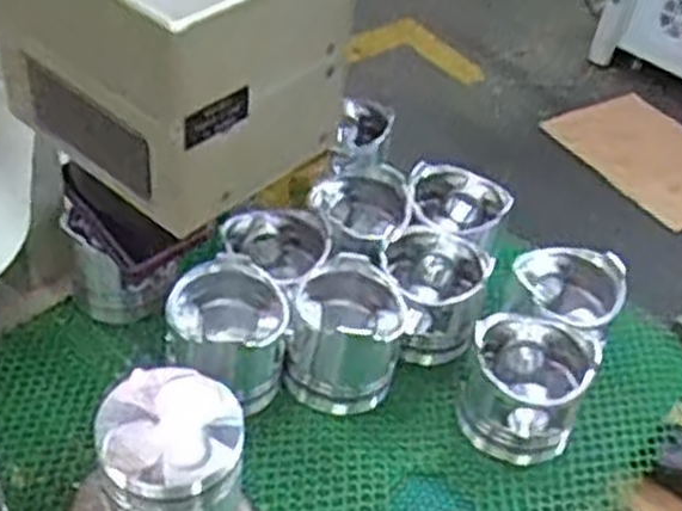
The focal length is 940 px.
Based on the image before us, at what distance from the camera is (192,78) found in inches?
12.71

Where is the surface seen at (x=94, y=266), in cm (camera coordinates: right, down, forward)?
(-19.9, 0.9, 75.9)

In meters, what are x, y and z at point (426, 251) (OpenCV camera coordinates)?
(0.075, -0.004, 0.822)

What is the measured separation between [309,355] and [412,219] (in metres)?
0.176

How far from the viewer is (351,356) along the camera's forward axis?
714 mm

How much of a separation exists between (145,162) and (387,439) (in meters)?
0.429

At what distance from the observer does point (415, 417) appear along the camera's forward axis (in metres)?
0.761

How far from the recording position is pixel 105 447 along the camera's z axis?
571mm

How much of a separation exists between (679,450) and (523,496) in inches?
7.06

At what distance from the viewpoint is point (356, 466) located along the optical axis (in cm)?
70.6

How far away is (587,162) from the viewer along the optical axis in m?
2.688

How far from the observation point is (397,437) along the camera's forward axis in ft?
2.415

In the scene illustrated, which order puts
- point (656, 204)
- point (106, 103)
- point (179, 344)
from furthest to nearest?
point (656, 204), point (179, 344), point (106, 103)

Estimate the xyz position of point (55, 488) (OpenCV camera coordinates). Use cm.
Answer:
(-20.1, 16.4, 65.8)

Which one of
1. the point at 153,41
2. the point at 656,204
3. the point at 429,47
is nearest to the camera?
the point at 153,41

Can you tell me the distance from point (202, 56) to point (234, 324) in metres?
0.464

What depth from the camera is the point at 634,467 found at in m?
0.783

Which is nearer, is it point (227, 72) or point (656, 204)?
point (227, 72)

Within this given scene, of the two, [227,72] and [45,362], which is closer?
[227,72]

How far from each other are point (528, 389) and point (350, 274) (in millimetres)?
169

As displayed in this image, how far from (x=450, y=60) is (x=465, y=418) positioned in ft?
7.531

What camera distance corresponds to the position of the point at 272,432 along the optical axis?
725mm

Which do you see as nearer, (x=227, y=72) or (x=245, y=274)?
(x=227, y=72)
